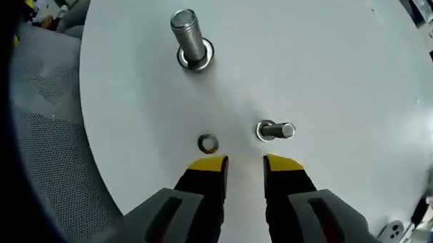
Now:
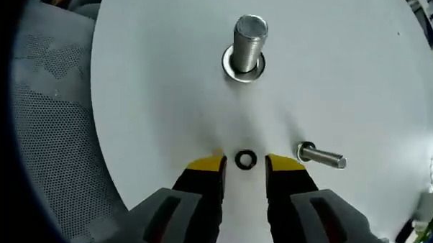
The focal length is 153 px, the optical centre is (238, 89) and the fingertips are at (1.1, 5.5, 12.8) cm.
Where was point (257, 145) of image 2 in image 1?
[220, 130]
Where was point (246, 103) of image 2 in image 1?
[205, 90]
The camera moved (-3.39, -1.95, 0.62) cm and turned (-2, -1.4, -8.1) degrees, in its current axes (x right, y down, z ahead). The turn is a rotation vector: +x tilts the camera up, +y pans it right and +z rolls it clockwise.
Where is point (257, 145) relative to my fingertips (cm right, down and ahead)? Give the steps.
Same point in image 1: (220, 130)
Lens distortion: small
Without the rotation = (220, 130) rotated by (2, 1.4, 8.1) degrees = (219, 122)
Disparity in x = 219 - 257 = -38 px
Pixels from centre = 219 - 238 = -19 px
Depth = (focal length × move right - pixels from centre × move ahead) / disparity = (153 × (-3.39) - (-19) × 0.62) / (-38) = (-518.67 - (-11.78)) / (-38) = -506.89 / (-38) = 13.3 cm
Right of the camera ≈ 1.7 cm
Down from the camera ≈ 5.2 cm
From the fingertips = (right, down, depth) - fingertips = (1.7, 5.2, 13.3) - (1.1, 5.5, 12.8) = (0.6, -0.3, 0.5) cm
Would closing now pinch that exact spot? maybe
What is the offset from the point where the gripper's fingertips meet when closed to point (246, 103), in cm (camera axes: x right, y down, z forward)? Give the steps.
Same point in image 1: (205, 90)
Lens distortion: small
Without the rotation = (205, 90) rotated by (2, 1.4, 8.1) degrees = (209, 80)
Disparity in x = 209 - 246 = -37 px
Pixels from centre = 209 - 238 = -29 px
Depth = (focal length × move right - pixels from centre × move ahead) / disparity = (153 × (-3.39) - (-29) × 0.62) / (-37) = (-518.67 - (-17.98)) / (-37) = -500.69 / (-37) = 13.5 cm
Right of the camera = (x - centre x) × depth / focal length = (246 - 238) × 13.5 / 153 = 0.7 cm
Down from the camera = (y - centre y) × depth / focal length = (103 - 89) × 13.5 / 153 = 1.2 cm
From the fingertips = (right, down, depth) - fingertips = (0.7, 1.2, 13.5) - (1.1, 5.5, 12.8) = (-0.4, -4.3, 0.7) cm
Would closing now pinch that exact spot? no
